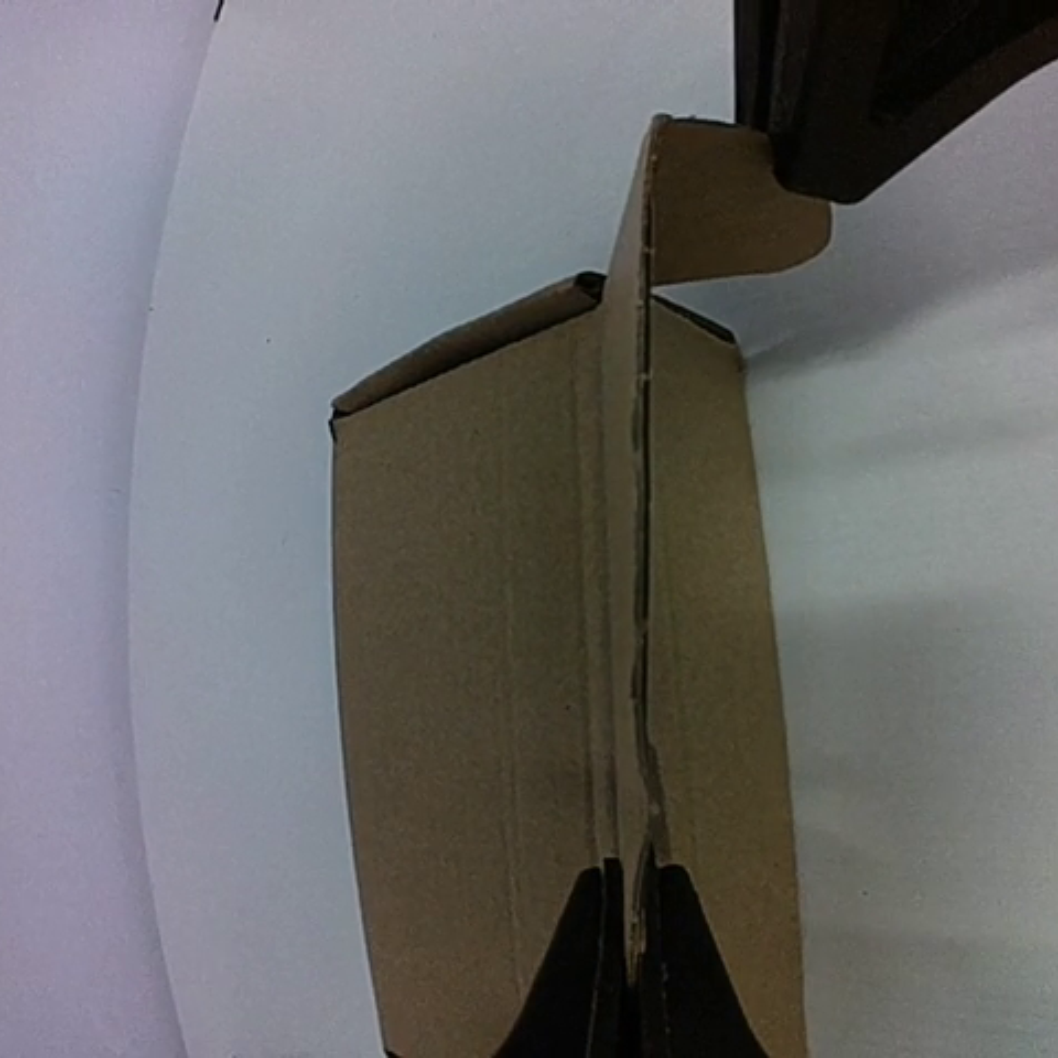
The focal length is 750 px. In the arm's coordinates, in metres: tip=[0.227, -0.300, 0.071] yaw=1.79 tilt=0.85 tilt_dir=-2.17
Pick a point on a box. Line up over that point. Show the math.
Box: pixel (558, 644)
Going straight down, the gripper lands at: (833, 802)
Offset right in the picture ≈ -0.030 m
Offset up in the picture ≈ 0.034 m
Picture right, in the arm's axes = (cos(yaw), sin(yaw)) = (cos(1.79), sin(1.79)) = (-0.217, 0.976)
Picture up, in the arm's axes = (-sin(yaw), cos(yaw)) = (-0.976, -0.217)
Move = offset right × picture right + offset up × picture up = -0.030 × (-0.217, 0.976) + 0.034 × (-0.976, -0.217) = (-0.027, -0.037) m
Goal = tip + move = (0.227, -0.300) + (-0.027, -0.037) = (0.200, -0.337) m
Length of the move = √((-0.027)² + (-0.037)²) = 0.046 m
Already lined up (within 0.02 m)? 0.046 ≥ 0.02, so no
